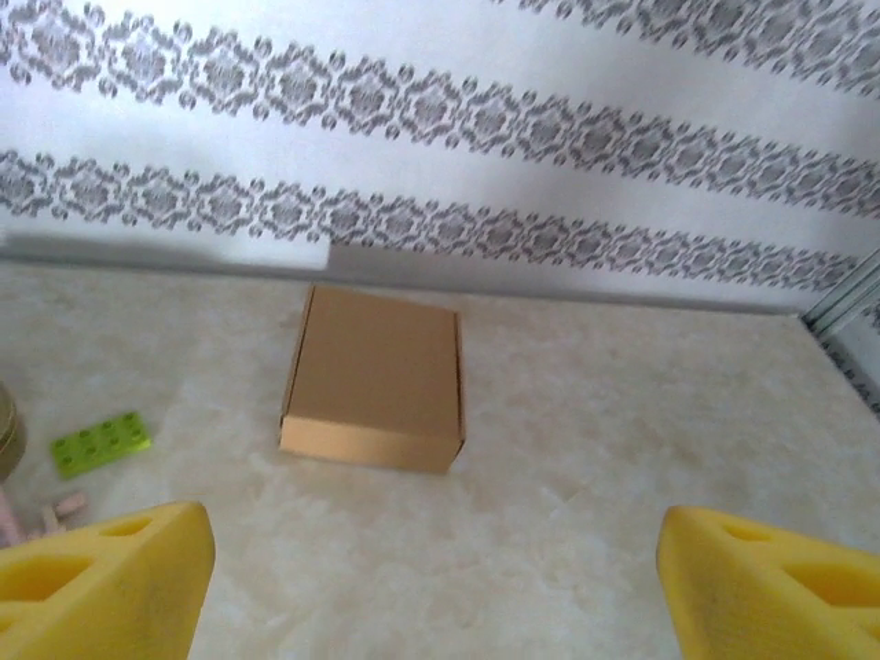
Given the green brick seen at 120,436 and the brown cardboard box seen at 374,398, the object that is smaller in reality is the green brick.
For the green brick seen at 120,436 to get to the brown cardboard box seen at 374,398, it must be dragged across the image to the right.
